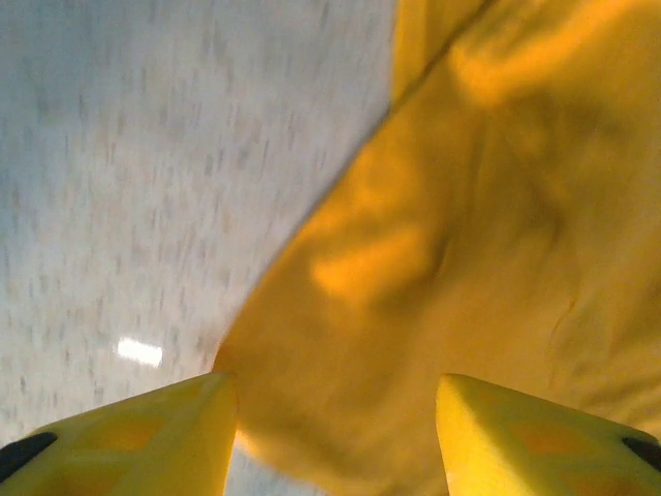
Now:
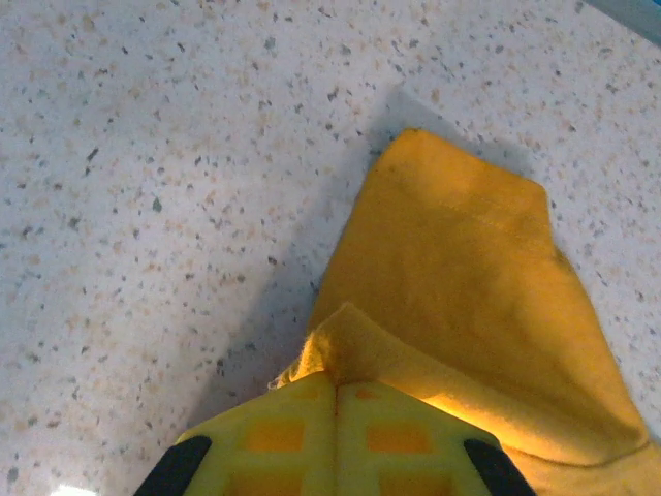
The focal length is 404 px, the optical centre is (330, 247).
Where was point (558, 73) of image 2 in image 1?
out of view
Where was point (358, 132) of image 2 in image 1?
out of view
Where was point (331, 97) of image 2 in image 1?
out of view
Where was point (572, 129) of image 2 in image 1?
out of view
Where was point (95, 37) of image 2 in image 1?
out of view
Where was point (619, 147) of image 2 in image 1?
out of view
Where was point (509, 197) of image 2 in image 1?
out of view
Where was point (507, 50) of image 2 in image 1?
out of view
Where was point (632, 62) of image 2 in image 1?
out of view
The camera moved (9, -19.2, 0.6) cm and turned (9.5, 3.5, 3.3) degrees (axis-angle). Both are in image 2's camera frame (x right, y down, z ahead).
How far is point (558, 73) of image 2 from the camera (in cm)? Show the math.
In image 1: out of view, so can't triangulate
Estimated depth ≈ 16.7 cm
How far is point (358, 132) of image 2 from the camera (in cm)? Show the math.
In image 1: out of view, so can't triangulate
Estimated depth ≈ 15.2 cm
